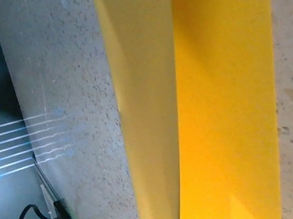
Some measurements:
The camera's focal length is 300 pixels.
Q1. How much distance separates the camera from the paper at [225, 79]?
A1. Approximately 9.0 centimeters

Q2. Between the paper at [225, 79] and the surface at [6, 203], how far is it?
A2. Approximately 75.8 centimeters

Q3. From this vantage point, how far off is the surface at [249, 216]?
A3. Approximately 9.6 centimeters

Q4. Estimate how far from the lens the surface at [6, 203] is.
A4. Approximately 72.3 centimeters

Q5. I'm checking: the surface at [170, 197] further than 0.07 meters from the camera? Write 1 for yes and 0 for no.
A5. 1

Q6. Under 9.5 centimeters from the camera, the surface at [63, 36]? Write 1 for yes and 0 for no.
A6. 0

